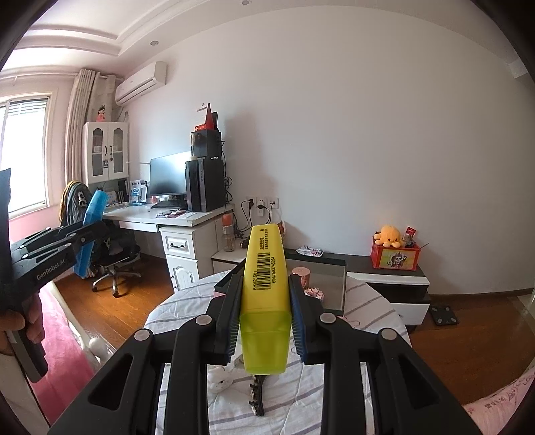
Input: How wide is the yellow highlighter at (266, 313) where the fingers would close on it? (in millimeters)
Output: 24 mm.
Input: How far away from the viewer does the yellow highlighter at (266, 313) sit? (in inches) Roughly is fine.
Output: 4 in.
